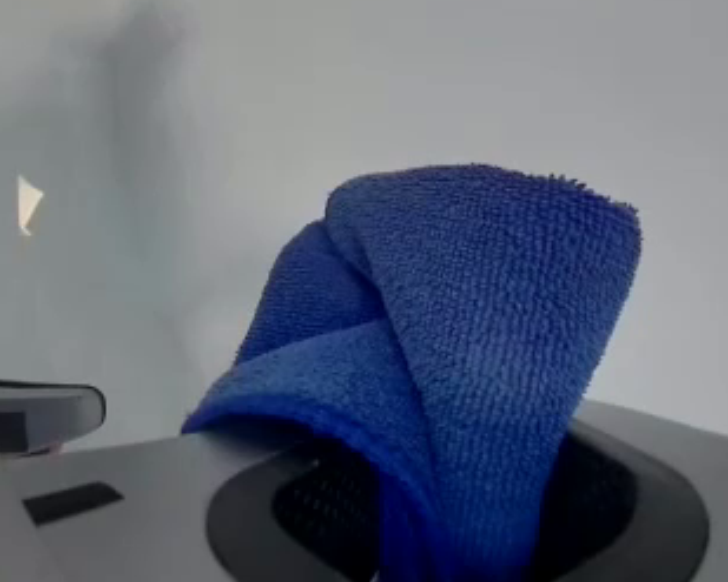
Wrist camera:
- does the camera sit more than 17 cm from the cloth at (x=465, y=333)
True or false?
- False
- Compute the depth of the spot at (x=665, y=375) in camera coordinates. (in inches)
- Its depth is about 13.7 in.
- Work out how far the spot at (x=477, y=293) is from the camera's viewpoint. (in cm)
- It's 7.5 cm away.
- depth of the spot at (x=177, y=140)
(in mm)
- It's roughly 583 mm from the lens.
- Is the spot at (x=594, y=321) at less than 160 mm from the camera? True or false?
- True
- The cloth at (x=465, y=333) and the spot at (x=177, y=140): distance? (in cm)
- It comes to 67.1 cm.
